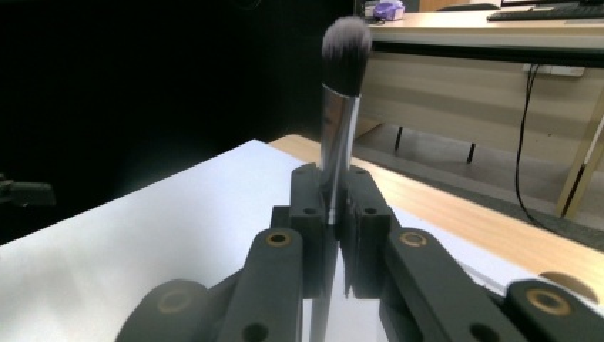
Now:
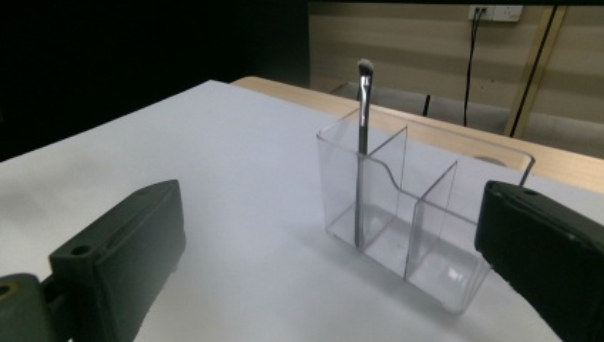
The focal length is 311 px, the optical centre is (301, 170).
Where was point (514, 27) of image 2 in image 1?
[577, 81]
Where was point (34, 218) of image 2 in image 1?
[71, 304]
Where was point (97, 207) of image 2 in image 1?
[132, 298]
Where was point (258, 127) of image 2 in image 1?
hidden
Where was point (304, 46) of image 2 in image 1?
hidden
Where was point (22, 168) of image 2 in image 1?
[68, 234]
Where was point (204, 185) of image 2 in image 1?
hidden
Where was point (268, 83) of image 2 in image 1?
[311, 144]
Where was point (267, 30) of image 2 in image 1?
[310, 77]
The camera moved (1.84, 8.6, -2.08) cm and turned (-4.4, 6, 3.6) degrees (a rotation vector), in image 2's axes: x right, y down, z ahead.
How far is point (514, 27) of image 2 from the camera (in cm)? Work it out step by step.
In image 1: (577, 81)
Lens distortion: small
Without the rotation = (577, 81) rotated by (4.4, -6, -3.6) degrees = (523, 48)
Shift in y = 48 − 27 = 21 px
Pixels from centre = 48 − 170 = -122 px
Depth = (focal length × move down − pixels from centre × move ahead) ÷ shift = (311 × 8.6 − (-122) × (-2.08)) ÷ 21 = (2674.6 − 253.76) ÷ 21 = 2420.84 ÷ 21 = 115.3 cm
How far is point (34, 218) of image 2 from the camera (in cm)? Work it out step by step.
In image 1: (71, 304)
Lens distortion: small
Without the rotation = (71, 304) rotated by (4.4, -6, -3.6) degrees = (34, 302)
Shift in y = 302 − 218 = 84 px
Pixels from centre = 302 − 170 = 132 px
Depth = (focal length × move down − pixels from centre × move ahead) ÷ shift = (311 × 8.6 − 132 × (-2.08)) ÷ 84 = (2674.6 − (-274.56)) ÷ 84 = 2949.16 ÷ 84 = 35.1 cm
